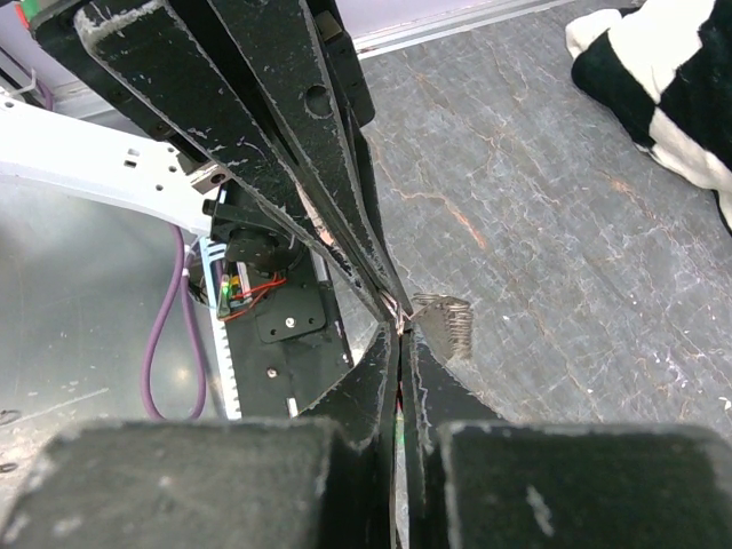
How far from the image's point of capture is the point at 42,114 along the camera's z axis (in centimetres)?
38.0

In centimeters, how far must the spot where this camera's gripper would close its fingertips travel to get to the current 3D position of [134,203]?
32.4

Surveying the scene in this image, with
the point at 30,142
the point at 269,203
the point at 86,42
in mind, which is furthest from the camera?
the point at 30,142

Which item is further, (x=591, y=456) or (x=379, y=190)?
(x=379, y=190)

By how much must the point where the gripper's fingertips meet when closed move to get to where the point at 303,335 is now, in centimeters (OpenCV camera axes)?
(-7.3, 4.5, 35.8)

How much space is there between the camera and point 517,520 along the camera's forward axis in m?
0.029

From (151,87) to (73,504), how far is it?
113 mm

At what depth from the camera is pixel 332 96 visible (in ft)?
0.463

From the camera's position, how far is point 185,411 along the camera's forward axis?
19.50 inches

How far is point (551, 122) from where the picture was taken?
558 mm

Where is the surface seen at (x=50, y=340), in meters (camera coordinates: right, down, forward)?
(-0.328, 0.069, 0.543)

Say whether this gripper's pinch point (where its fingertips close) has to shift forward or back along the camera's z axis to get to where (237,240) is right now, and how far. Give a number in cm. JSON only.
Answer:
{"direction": "forward", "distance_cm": 27.0}

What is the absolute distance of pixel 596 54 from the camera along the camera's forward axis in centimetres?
51.9

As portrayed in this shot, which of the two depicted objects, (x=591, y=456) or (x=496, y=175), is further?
(x=496, y=175)

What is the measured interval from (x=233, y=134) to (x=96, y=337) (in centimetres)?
48.0

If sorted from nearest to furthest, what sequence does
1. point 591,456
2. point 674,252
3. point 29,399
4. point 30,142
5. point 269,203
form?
point 591,456, point 269,203, point 30,142, point 674,252, point 29,399

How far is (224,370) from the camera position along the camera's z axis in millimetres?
508

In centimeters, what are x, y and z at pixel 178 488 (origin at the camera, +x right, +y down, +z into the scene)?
(-1.2, 1.4, 3.2)

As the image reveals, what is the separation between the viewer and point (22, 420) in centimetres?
51.7

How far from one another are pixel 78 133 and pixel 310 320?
0.822 feet

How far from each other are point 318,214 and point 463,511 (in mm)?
129

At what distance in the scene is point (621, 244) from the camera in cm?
49.9

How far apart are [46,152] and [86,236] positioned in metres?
0.228

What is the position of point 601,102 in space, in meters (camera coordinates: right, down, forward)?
(0.272, -0.199, 0.550)

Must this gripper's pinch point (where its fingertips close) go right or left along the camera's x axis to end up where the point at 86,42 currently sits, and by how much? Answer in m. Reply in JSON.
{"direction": "left", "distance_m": 0.072}

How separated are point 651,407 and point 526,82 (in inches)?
15.34

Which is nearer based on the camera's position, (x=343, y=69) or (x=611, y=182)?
(x=343, y=69)
